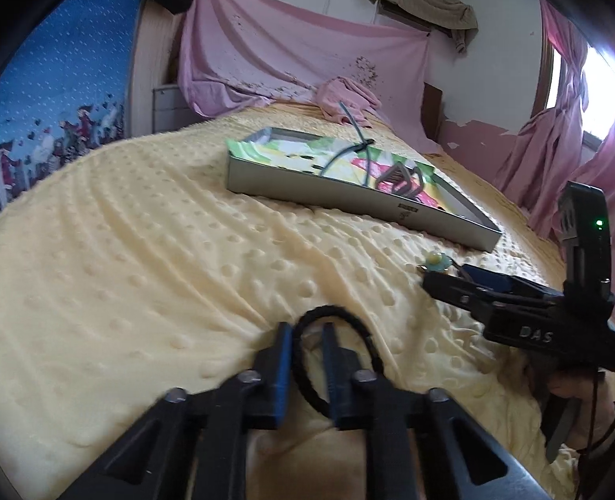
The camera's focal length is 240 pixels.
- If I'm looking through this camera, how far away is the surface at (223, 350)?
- about 96 millimeters
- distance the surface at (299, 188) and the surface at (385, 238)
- about 90 millimeters
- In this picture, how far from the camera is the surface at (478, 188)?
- about 933 millimeters
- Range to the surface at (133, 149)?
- about 237 millimeters
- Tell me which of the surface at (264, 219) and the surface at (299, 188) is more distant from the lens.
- the surface at (299, 188)
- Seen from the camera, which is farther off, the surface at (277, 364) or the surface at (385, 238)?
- the surface at (385, 238)
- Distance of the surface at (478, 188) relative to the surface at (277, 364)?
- about 1245 millimeters
